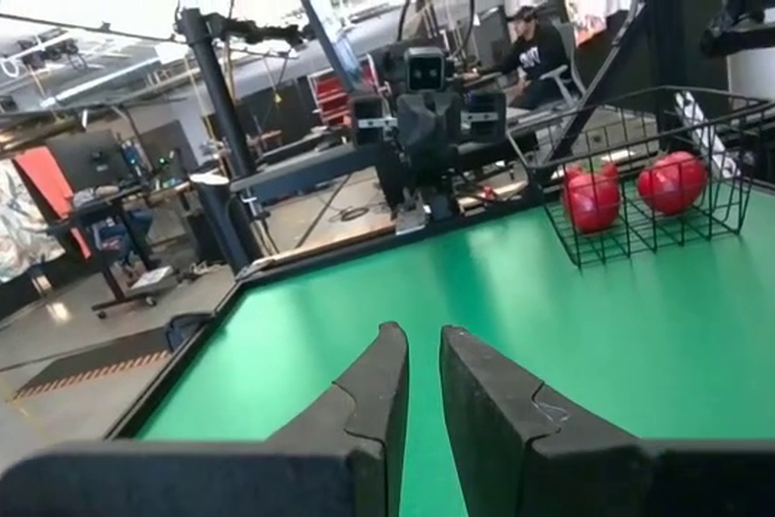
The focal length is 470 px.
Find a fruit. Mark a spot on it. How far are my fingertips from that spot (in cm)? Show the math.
Where the fingertips would meet: pixel (424, 343), depth: about 11.0 cm
Fruit: pixel (593, 193), depth: about 57.3 cm
Forward = object depth - fingertip depth = 57.3 - 11.0 = 46.3 cm
Right of the fingertips: about 25.3 cm
Down from the fingertips: about -10.5 cm
Distance = sqrt(forward^2 + right^2 + down^2) = sqrt(46.3^2 + 25.3^2 + (-10.5)^2) = 53.8 cm
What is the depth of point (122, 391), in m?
3.09
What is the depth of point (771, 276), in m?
0.39
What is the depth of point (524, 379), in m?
0.08
